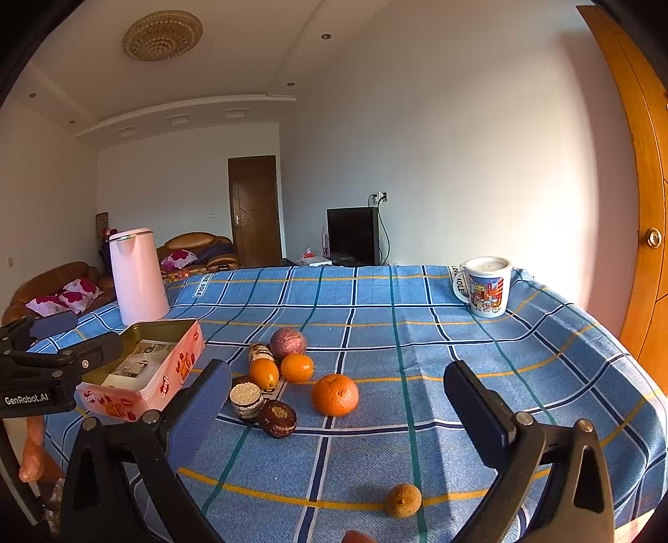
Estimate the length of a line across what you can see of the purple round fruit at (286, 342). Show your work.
Actual span ≈ 4.8 cm
Edge pixels: (269, 350), (304, 335)
Span in the image = √((304 - 269)² + (350 - 335)²) = 38 px
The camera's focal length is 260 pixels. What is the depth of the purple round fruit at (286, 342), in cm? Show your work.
Distance = focal length · actual span / span in the image = 260 · 4.8 / 38 = 32.8 cm
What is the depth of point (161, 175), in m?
3.278
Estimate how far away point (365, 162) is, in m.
1.948
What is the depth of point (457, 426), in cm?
20.0
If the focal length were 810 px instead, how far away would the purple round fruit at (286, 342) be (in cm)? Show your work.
Distance = focal length · actual span / span in the image = 810 · 4.8 / 38 = 102.3 cm
